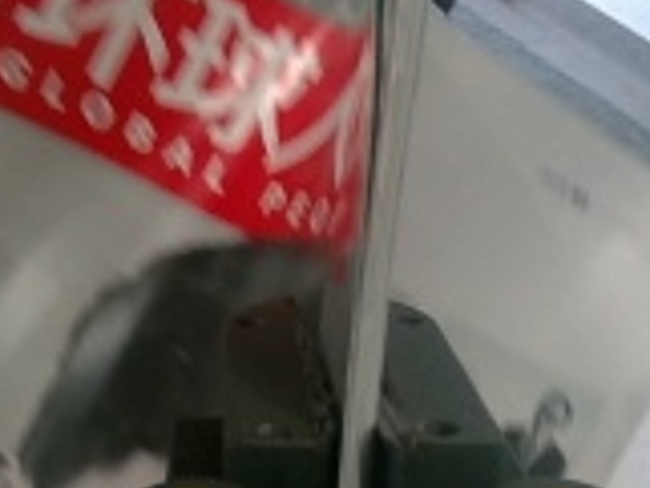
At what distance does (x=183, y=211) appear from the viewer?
18.0 centimetres

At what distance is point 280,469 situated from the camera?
0.253 feet

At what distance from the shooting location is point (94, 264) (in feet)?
0.573

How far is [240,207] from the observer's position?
18.1cm

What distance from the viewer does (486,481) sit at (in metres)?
0.075

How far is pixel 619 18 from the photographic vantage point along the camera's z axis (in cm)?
187.0

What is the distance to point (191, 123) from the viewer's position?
18.0 cm
